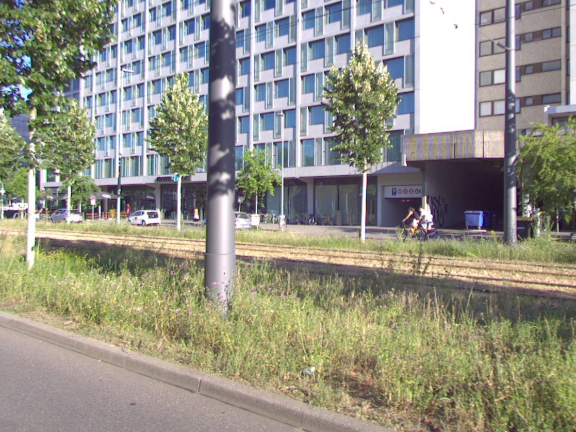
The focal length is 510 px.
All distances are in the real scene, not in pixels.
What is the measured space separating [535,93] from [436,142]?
16.0 m

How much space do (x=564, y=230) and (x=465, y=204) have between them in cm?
919

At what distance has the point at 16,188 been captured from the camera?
6539 centimetres

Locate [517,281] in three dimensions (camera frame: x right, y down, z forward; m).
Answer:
(4.11, 1.14, 9.21)

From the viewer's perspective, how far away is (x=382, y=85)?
685 inches

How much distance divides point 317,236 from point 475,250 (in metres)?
6.63

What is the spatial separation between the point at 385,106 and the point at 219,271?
9759mm

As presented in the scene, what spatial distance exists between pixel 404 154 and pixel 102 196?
41940 mm

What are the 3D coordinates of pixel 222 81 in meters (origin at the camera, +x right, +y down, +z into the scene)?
(-0.75, -1.51, 5.91)

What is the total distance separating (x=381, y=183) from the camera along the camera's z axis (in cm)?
4283

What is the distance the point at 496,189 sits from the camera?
51437 mm

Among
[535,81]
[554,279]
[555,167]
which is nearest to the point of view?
[554,279]

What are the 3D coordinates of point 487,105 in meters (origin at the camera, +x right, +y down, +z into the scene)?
(18.47, -9.92, 46.86)

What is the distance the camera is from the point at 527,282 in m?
9.07

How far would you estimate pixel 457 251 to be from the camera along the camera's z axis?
14.1 metres

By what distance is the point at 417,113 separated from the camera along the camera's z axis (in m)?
38.3

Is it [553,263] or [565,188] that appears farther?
[565,188]

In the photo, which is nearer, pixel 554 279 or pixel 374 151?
pixel 554 279

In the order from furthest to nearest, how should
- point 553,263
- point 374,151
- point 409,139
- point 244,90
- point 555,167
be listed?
point 244,90 > point 409,139 > point 555,167 > point 374,151 > point 553,263

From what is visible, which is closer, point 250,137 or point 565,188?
point 565,188

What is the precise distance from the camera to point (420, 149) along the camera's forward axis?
35.1 m

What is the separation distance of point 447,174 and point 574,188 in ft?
43.8

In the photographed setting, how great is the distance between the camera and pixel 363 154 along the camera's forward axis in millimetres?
17769
